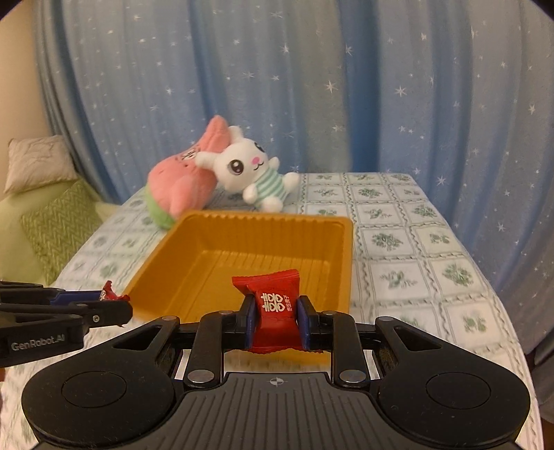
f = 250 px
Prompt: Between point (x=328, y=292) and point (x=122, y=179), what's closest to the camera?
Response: point (x=328, y=292)

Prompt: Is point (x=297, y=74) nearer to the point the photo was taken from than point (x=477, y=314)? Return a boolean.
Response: false

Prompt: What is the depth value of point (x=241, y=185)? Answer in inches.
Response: 18.3 in

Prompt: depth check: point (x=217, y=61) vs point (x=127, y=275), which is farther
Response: point (x=217, y=61)

